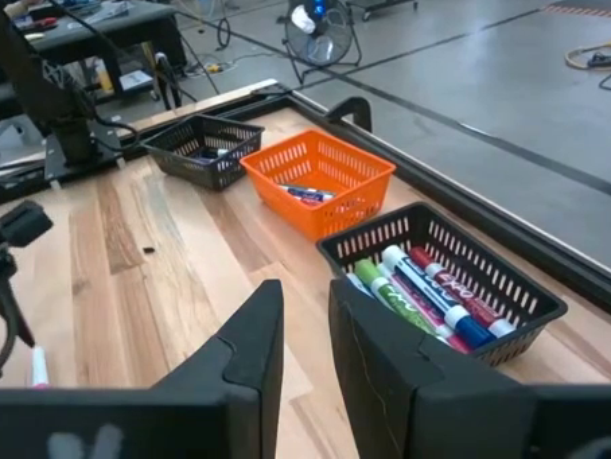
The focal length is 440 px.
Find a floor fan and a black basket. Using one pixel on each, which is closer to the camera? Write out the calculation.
Floor fan: pixel (319, 41), depth ≈ 346.1 cm
Black basket: pixel (412, 228), depth ≈ 40.1 cm
Compare the depths: 40.1 < 346.1
Answer: black basket
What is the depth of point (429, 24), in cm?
405.8
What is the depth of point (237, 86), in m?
3.493
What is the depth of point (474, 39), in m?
3.560
